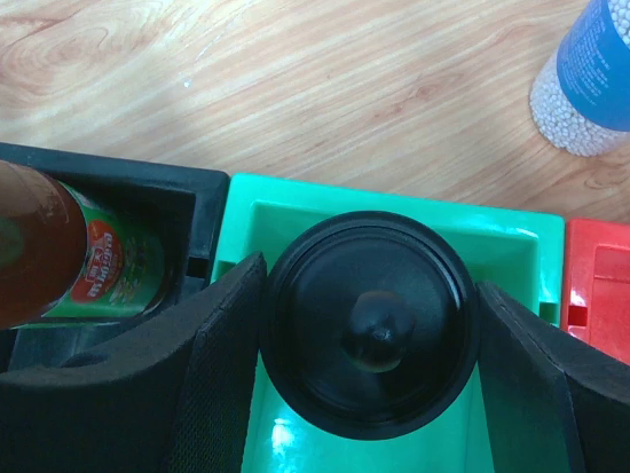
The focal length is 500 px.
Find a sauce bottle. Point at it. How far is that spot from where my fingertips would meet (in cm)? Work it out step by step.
Where the fingertips would meet: at (383, 285), depth ≈ 14.9 cm
Sauce bottle: at (17, 255), depth ≈ 13.5 cm
Forward = object depth − fingertip depth = 13.5 − 14.9 = -1.4 cm
Right of the fingertips ≈ -10.1 cm
Down from the fingertips ≈ -1.0 cm
Straight-line distance = √(forward² + right² + down²) = √((-1.4)² + (-10.1)² + (-1.0)²) = 10.2 cm
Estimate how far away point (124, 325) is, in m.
0.233
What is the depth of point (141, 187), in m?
0.175
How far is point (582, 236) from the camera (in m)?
0.175
